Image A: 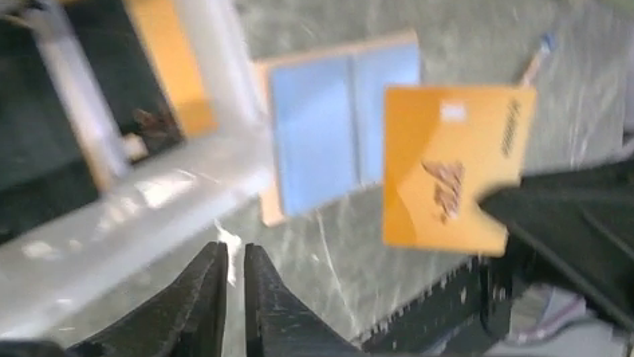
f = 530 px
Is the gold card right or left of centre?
right

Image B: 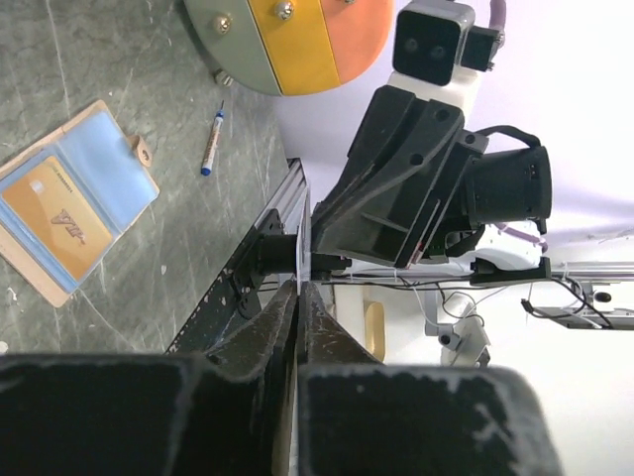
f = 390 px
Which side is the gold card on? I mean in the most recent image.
left

